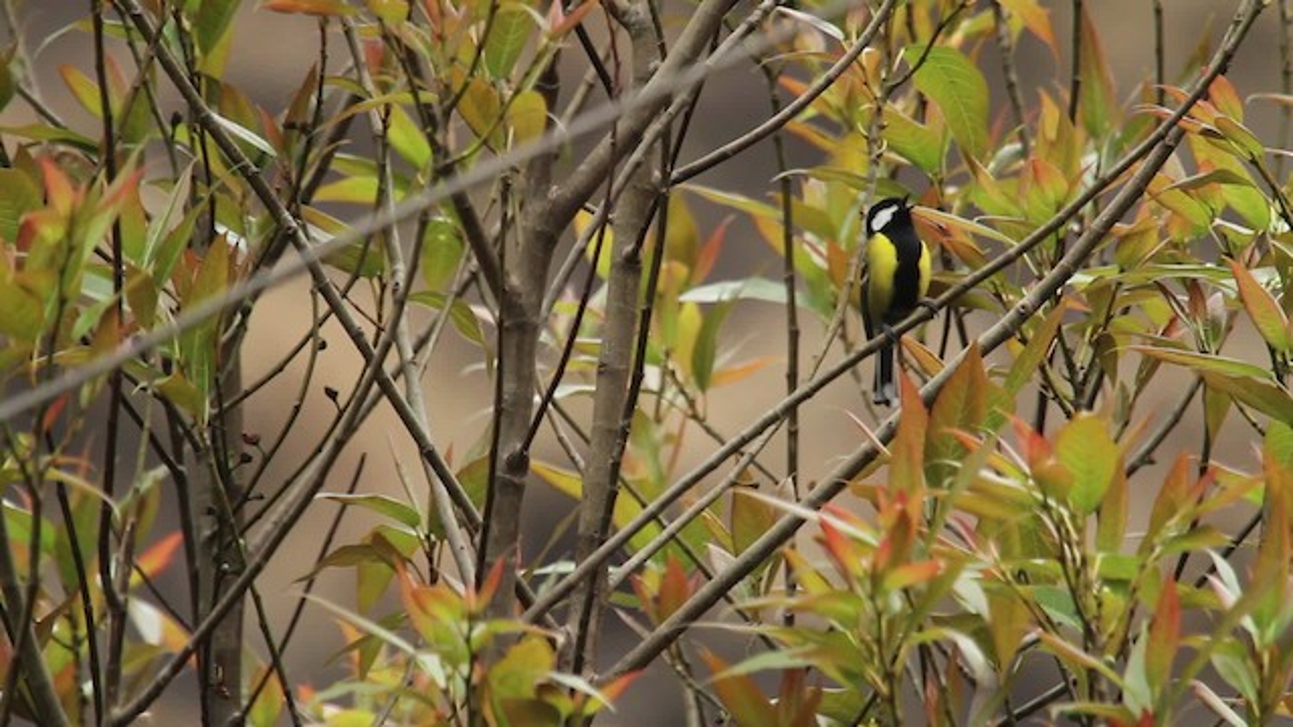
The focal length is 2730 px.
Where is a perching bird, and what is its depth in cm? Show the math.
Pixel: (891, 281)
Edge pixels: (883, 404), (898, 198)
Apparent span = √((898 − 883)² + (404 − 198)²) = 207 px
Actual span ≈ 12.5 cm
Distance from the camera = focal length × actual span / apparent span = 2730 × 12.5 / 207 = 164.9 cm
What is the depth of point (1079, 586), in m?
0.961
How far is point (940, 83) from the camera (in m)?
1.160
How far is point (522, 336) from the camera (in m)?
1.044
